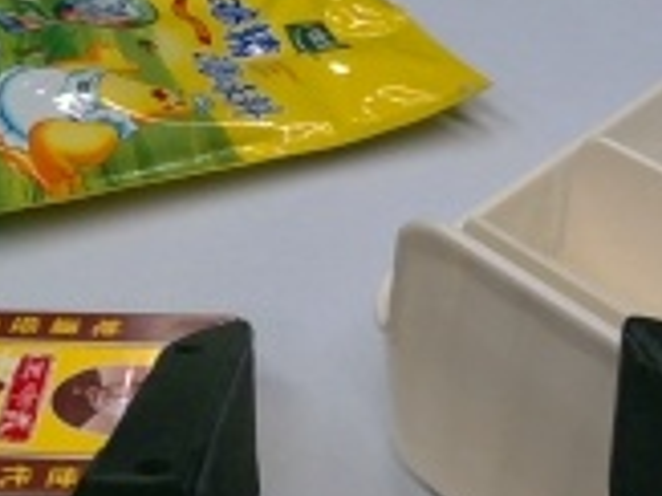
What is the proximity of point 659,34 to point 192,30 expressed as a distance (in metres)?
0.211

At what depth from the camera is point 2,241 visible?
0.975ft

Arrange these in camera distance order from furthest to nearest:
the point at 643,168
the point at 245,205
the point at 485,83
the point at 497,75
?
1. the point at 497,75
2. the point at 485,83
3. the point at 245,205
4. the point at 643,168

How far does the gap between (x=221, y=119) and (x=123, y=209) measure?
0.162ft

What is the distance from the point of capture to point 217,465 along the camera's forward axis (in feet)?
0.255

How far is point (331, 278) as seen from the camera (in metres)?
0.285

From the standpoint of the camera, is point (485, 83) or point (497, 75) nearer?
point (485, 83)

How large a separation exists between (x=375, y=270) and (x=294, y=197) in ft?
0.154

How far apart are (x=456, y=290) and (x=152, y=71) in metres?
0.218

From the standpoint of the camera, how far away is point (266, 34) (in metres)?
0.388

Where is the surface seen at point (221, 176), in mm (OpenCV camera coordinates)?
(-39, -25, 324)

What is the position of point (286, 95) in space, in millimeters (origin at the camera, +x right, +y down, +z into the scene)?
(-17, -57, 344)

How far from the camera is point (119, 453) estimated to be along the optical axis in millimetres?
74

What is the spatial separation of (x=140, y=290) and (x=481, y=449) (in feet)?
0.441

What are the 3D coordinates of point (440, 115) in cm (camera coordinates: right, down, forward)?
(4.4, -5.2, 35.6)

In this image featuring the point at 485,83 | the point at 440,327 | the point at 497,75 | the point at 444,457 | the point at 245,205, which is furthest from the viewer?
the point at 497,75

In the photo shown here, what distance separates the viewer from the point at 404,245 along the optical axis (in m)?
0.168

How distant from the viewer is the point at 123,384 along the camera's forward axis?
22.0 centimetres

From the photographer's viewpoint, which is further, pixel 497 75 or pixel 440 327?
pixel 497 75

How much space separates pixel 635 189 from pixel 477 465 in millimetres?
87

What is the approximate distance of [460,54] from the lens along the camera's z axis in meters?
0.393

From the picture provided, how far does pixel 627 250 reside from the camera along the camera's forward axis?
24.1 cm
